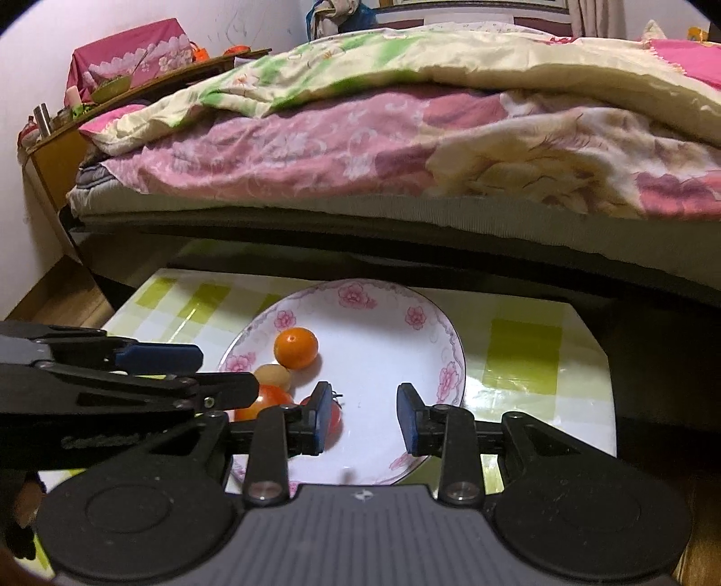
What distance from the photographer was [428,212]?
24.3 centimetres

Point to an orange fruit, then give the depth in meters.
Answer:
(296,347), 0.251 meters

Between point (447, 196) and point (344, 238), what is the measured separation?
0.365 feet

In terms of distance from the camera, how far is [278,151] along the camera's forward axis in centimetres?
25.8

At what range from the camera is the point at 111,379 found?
9.7 cm

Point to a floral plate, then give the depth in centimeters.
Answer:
(397,316), 26.9 centimeters

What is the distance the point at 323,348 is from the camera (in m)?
0.278

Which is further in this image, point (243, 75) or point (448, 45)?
point (243, 75)

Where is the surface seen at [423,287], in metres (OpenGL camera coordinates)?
(0.053, 0.022, -0.287)

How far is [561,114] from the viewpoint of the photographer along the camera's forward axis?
15.4cm

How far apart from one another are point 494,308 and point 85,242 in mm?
928

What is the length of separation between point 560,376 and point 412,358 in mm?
114

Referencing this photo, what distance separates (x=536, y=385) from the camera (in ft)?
0.708

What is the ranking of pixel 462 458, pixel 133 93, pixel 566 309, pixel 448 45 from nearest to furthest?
pixel 462 458 < pixel 566 309 < pixel 448 45 < pixel 133 93

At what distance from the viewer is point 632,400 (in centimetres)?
19.3

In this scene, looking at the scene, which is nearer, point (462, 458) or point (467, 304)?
point (462, 458)

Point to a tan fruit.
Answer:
[271,375]

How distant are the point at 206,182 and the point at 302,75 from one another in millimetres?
169

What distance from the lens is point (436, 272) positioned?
0.274 m

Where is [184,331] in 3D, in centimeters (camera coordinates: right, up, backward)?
(-20.1, -2.1, -34.3)

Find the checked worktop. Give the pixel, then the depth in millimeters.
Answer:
[525, 356], 231 millimeters
